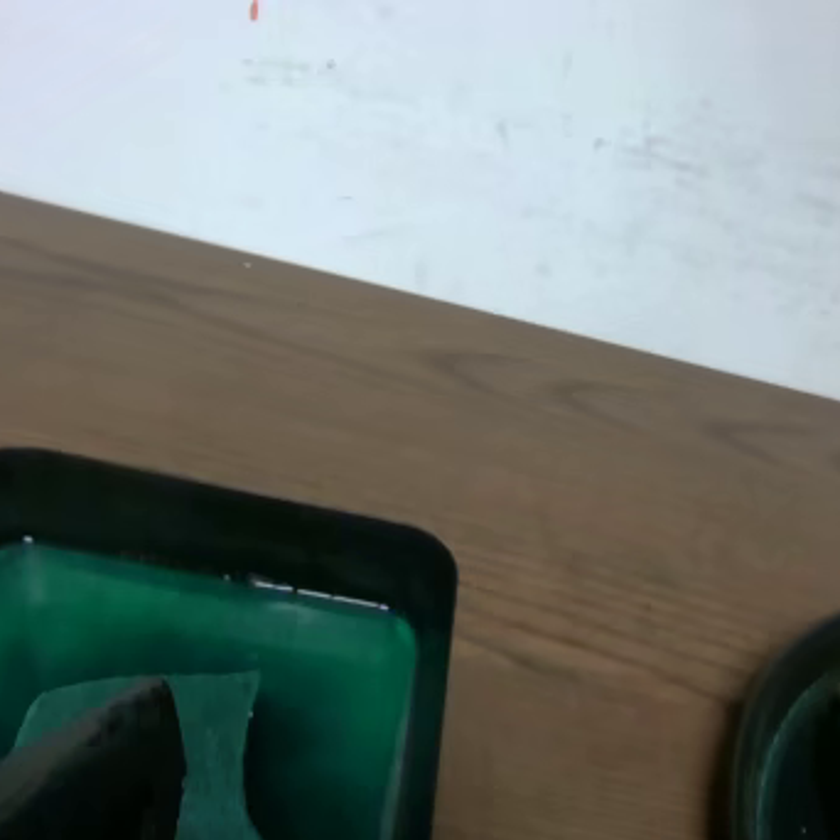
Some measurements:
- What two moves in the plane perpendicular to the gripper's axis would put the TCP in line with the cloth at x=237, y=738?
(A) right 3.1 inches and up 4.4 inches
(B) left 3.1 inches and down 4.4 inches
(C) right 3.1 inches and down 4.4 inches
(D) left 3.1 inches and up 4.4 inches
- (B) left 3.1 inches and down 4.4 inches
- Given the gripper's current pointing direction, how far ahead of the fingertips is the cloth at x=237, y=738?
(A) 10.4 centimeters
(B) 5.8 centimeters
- (A) 10.4 centimeters
